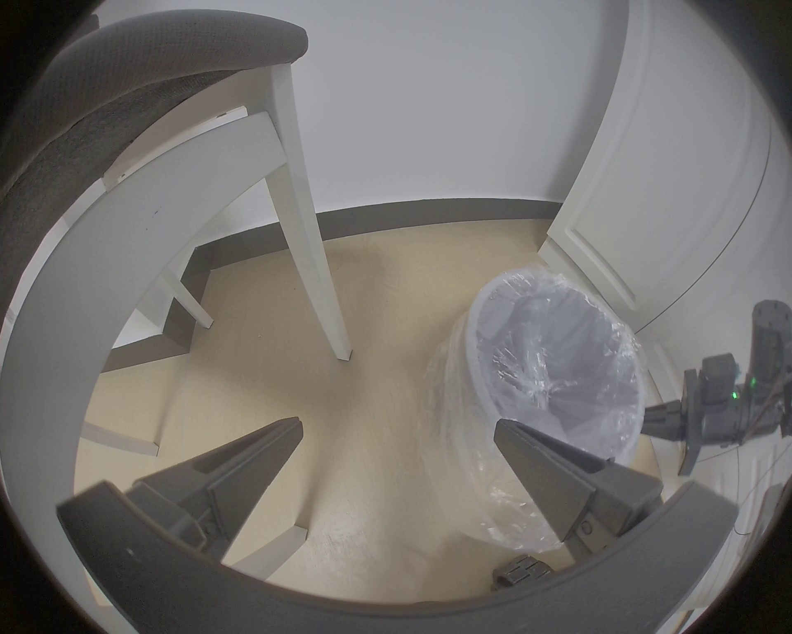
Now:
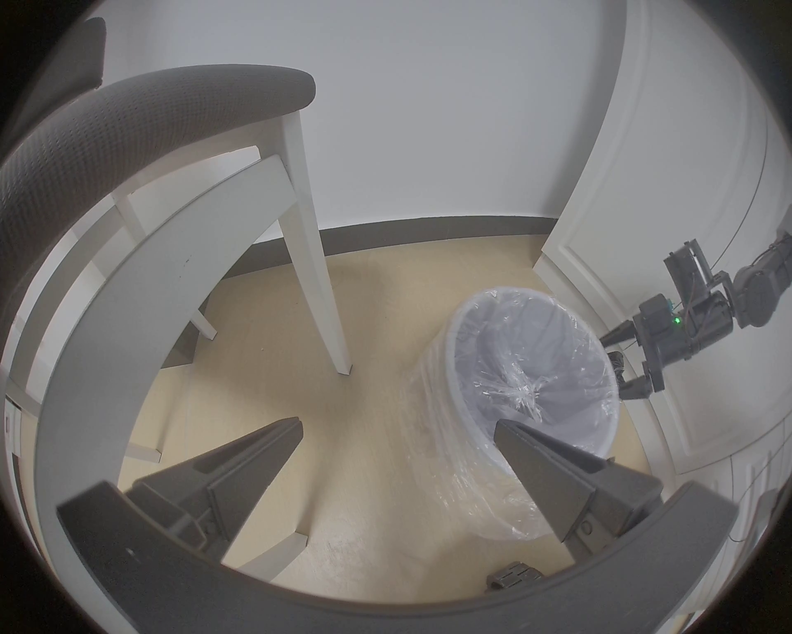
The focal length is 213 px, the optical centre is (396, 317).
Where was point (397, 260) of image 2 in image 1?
[399, 243]
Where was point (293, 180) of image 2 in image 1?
[283, 139]
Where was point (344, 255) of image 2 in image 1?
[343, 239]
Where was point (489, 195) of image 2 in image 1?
[493, 177]
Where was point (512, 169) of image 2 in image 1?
[516, 151]
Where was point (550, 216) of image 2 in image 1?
[554, 200]
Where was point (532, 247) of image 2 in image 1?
[536, 231]
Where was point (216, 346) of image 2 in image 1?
[212, 335]
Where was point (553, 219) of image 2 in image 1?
[558, 204]
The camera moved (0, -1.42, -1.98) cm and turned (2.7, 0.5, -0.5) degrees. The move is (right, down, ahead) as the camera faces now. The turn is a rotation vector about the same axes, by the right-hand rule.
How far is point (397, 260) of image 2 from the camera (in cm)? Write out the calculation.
Match in image 1: (399, 243)
Lens distortion: small
Corrected for the turn = (399, 243) rotated by (-2.7, -0.5, 0.5) degrees = (398, 254)
Shift in y = 254 − 260 = -6 px, too small to triangulate
Estimated depth ≈ 64.3 cm
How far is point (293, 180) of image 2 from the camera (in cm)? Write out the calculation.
Match in image 1: (283, 139)
Lens distortion: too large to triangulate
Estimated depth ≈ 13.0 cm
